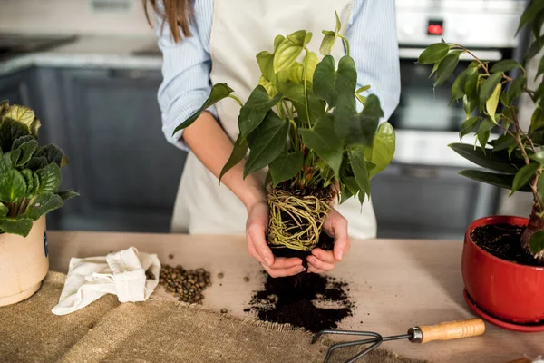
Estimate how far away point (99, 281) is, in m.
0.828
